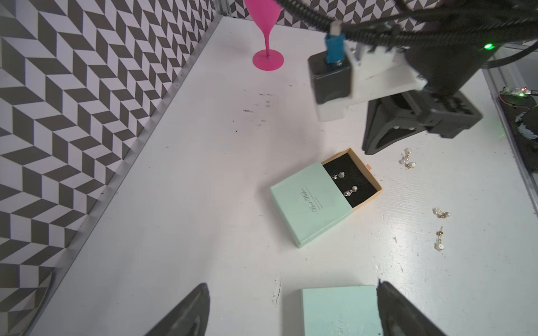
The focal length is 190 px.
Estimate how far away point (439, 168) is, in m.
0.338
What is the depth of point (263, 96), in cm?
40.3
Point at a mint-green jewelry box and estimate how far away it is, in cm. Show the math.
Location: (311, 202)
Endpoints: (310, 165), (341, 220)
Span in pixels = sqrt((341 - 310)^2 + (220 - 165)^2) = 63 px
True span ≈ 9.2 cm
Depth = focal length * true span / span in pixels = 190 * 9.2 / 63 = 27.7 cm
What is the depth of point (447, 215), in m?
0.302
